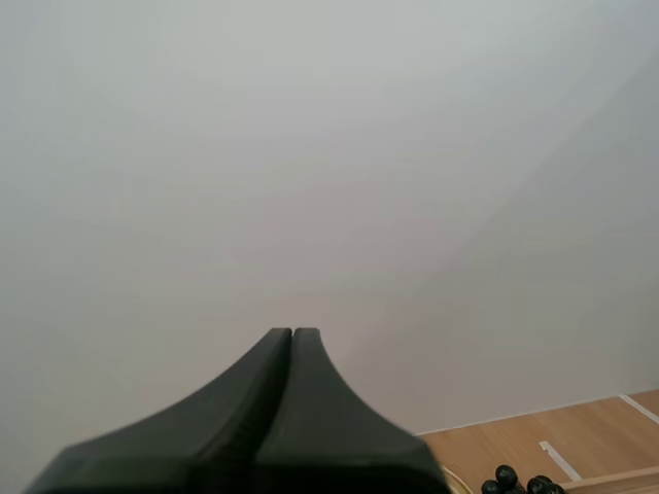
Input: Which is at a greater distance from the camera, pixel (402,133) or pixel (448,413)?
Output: pixel (448,413)
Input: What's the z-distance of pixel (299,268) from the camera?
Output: 19.9 inches
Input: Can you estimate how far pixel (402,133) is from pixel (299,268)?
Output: 8.3 inches
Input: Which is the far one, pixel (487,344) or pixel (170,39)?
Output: pixel (487,344)
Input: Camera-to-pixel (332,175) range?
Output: 19.2 inches
